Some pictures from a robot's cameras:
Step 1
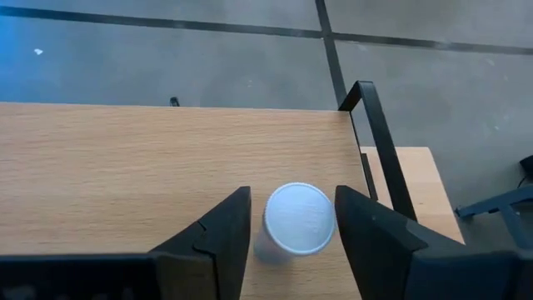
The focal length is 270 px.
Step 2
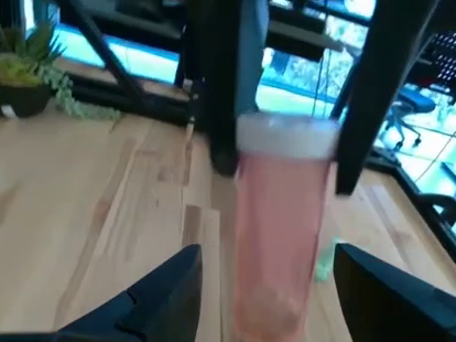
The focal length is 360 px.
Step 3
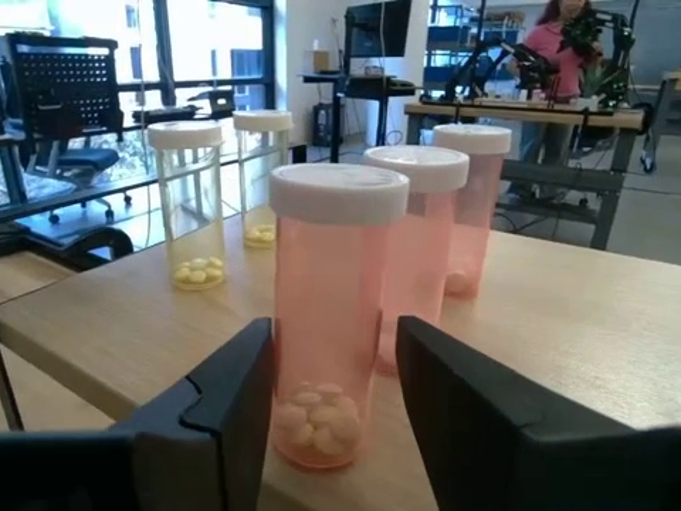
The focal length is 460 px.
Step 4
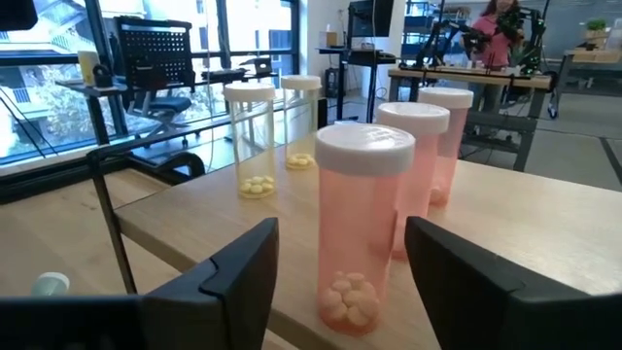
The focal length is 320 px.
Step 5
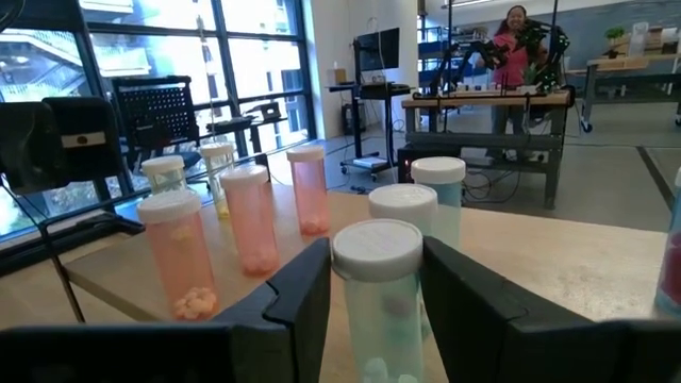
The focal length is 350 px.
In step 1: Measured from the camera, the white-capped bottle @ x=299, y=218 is 9 cm away.
